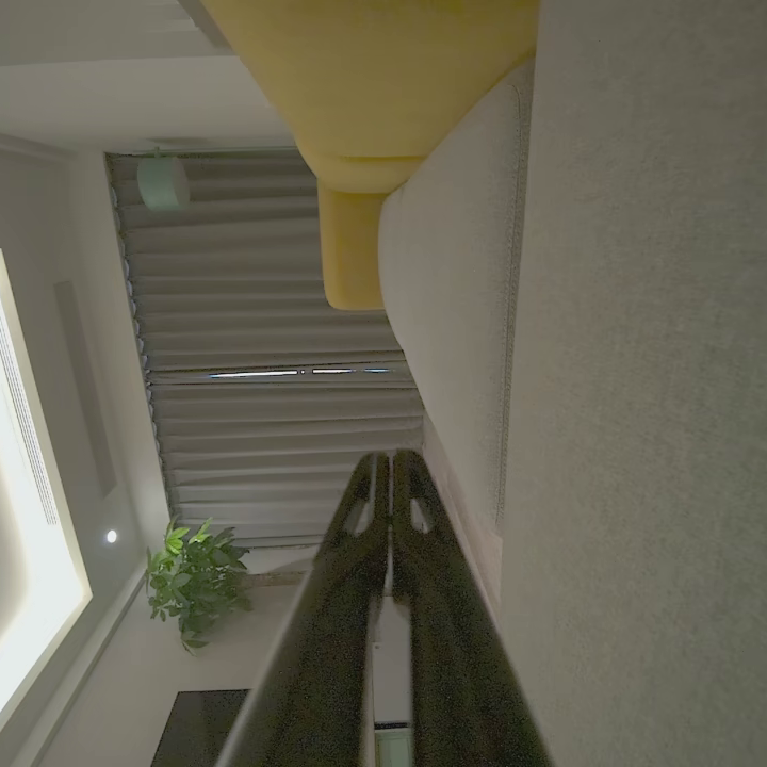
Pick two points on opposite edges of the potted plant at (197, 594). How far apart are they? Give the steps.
True size ≈ 75.0 cm
Opposite edges: (194, 530), (201, 647)
Size in pixels = √((201 − 194)² + (647 − 530)²) = 117 px
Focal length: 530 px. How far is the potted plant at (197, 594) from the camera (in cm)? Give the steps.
Depth = focal length × true size ÷ size in pixels = 530 × 75.0 ÷ 117 = 339.7 cm
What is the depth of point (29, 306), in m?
2.923
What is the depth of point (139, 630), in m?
3.477
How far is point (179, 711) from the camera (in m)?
2.792
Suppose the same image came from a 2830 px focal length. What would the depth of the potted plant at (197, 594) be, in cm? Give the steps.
Depth = focal length × true size ÷ size in pixels = 2830 × 75.0 ÷ 117 = 1814.1 cm
